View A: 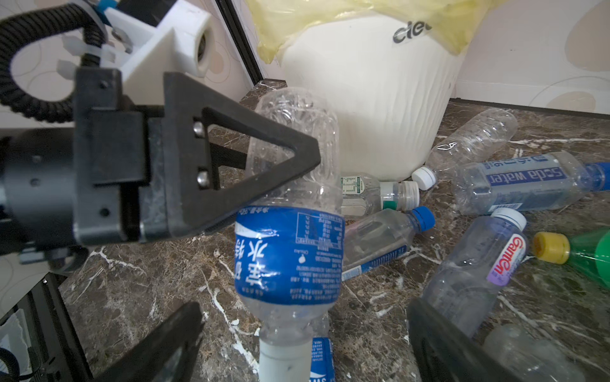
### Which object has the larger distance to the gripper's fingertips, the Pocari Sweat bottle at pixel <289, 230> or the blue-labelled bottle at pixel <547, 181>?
blue-labelled bottle

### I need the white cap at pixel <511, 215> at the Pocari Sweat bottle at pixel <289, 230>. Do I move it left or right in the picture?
left

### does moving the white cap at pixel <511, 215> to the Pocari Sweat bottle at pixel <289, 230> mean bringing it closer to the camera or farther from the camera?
closer

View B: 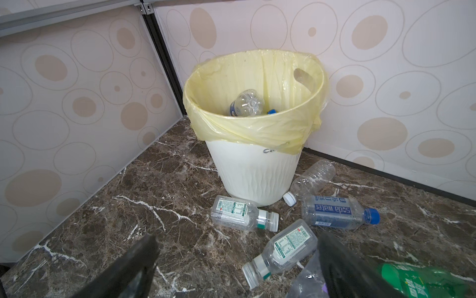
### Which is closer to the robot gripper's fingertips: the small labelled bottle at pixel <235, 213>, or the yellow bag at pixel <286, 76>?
small labelled bottle

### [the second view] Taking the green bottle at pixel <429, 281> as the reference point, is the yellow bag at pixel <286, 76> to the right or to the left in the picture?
left

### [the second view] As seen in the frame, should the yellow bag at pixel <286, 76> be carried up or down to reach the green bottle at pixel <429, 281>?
down

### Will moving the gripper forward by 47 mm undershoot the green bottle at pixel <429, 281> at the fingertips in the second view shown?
Yes

